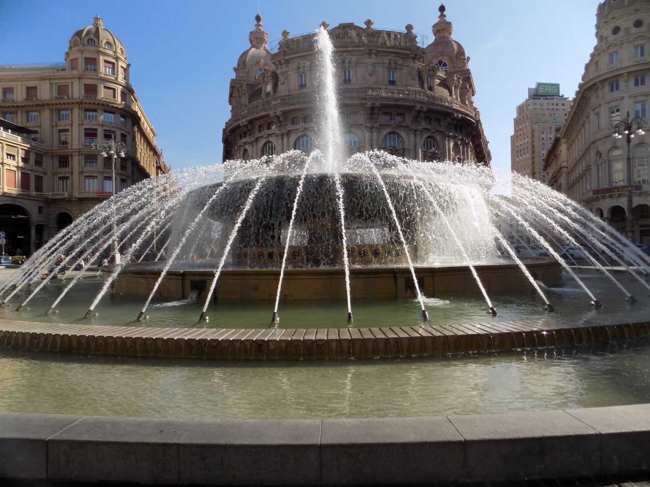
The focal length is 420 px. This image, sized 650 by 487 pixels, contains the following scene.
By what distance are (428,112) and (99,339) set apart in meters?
45.7

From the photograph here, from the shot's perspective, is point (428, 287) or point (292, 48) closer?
point (428, 287)

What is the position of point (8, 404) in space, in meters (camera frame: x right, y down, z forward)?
(-2.46, 1.25, 3.29)

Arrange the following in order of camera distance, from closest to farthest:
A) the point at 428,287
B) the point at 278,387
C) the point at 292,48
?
the point at 278,387
the point at 428,287
the point at 292,48

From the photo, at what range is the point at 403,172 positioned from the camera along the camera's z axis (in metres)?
11.6

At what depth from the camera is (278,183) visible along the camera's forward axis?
10391 millimetres

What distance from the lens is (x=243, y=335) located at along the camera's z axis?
4.46 metres

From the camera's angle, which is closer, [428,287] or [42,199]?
[428,287]

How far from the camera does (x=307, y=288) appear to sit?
7898 millimetres

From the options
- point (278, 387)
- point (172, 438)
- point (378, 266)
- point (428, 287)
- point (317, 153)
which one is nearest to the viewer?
point (172, 438)

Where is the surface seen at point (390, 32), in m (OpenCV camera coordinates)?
(7.20, -23.08, 46.44)

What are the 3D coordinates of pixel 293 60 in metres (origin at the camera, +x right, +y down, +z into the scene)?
(-3.49, -20.32, 47.03)

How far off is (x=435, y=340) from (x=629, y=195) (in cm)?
2582

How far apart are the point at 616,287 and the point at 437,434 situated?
33.3 feet

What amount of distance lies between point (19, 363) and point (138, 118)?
58.5 meters

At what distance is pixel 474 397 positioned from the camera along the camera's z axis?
3.23 metres

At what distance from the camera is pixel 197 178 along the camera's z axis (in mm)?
13398

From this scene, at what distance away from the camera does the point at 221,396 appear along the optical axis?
3334 millimetres

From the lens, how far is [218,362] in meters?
4.22

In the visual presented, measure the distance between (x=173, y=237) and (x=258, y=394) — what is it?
14074 millimetres

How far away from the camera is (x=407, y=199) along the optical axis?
10.9 metres

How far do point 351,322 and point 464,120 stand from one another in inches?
1922

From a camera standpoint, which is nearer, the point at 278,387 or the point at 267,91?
the point at 278,387
